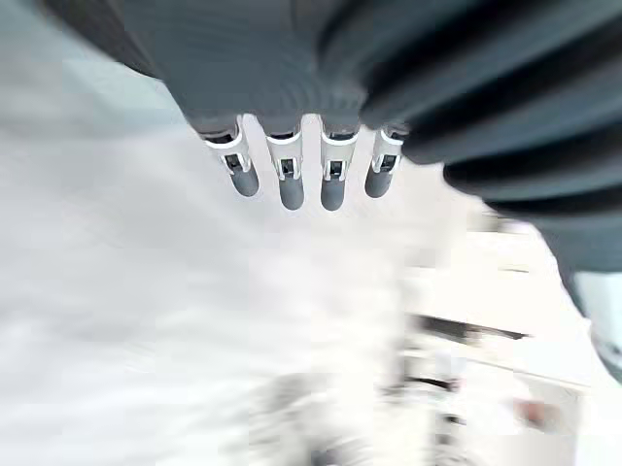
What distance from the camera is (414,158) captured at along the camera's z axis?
0.317 feet

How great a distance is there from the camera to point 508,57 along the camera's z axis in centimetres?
4.8

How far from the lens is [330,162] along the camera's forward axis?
0.148m

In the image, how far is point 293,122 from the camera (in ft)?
0.412

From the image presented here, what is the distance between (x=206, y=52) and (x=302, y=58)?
0.026m

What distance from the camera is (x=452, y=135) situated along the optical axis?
68 mm

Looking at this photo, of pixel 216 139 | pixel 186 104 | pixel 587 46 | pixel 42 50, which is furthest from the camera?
pixel 42 50

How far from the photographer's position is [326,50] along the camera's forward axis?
62 mm

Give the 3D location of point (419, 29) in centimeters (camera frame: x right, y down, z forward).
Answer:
(2.0, -4.4, 6.1)

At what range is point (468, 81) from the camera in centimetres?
5.2

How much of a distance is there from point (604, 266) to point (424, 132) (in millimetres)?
151

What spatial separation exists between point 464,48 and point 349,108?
0.043 m

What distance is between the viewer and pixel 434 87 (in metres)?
0.068

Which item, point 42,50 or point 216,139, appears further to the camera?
point 42,50

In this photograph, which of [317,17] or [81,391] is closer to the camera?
[317,17]

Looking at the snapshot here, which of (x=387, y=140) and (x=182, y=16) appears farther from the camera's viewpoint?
(x=387, y=140)

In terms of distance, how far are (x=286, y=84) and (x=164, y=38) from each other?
0.108ft

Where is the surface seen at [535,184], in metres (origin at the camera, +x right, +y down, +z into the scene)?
(0.060, -0.018, 0.084)

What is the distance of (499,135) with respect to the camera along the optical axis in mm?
52

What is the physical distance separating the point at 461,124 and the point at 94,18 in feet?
0.825

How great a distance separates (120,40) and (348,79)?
0.230 meters

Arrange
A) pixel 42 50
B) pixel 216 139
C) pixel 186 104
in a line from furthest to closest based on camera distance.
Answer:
1. pixel 42 50
2. pixel 216 139
3. pixel 186 104

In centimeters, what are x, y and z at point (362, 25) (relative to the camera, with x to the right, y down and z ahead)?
(0.9, -4.5, 6.2)
